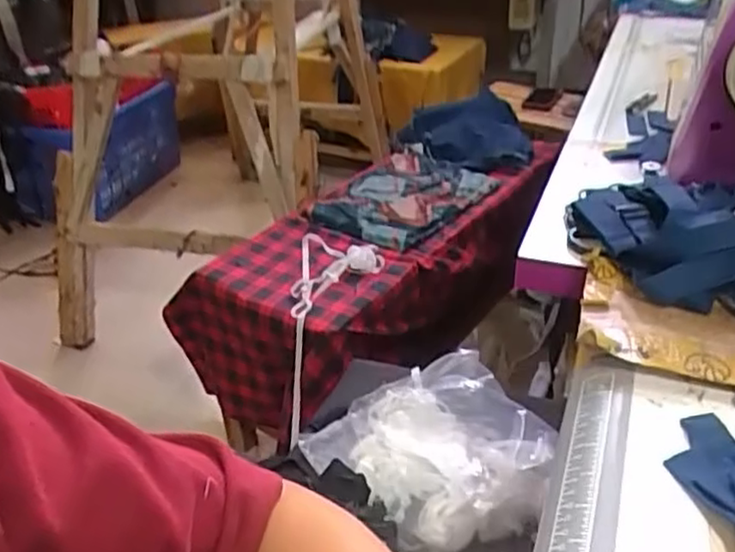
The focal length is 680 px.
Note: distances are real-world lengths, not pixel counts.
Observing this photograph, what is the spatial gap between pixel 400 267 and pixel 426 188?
0.31m

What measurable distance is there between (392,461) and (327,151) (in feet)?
6.52

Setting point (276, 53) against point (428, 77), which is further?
point (428, 77)

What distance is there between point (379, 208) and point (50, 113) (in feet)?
4.32

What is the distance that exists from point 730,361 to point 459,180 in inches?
42.60

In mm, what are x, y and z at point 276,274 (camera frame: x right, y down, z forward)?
(-162, -2, 1197)

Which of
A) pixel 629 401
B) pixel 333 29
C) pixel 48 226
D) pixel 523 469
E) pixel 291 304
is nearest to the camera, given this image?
pixel 629 401

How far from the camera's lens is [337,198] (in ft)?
4.70

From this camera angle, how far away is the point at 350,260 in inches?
47.49

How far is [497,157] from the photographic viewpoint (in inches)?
61.85

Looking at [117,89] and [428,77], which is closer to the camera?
[117,89]

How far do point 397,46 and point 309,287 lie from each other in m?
1.54

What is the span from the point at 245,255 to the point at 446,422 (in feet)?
2.00

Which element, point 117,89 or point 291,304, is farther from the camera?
point 117,89

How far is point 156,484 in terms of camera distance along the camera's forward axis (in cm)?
28.2

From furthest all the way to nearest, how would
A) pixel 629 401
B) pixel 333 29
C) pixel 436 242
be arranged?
pixel 333 29
pixel 436 242
pixel 629 401

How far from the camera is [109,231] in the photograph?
1.67 meters

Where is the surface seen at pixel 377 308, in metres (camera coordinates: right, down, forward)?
(0.017, 0.054, 1.146)

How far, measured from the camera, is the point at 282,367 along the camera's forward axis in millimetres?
1190

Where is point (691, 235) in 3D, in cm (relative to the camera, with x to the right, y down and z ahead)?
(26.5, -3.3, 55.2)

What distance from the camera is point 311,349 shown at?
1.08 meters

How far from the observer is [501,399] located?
2.526ft

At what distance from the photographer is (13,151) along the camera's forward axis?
2166 mm
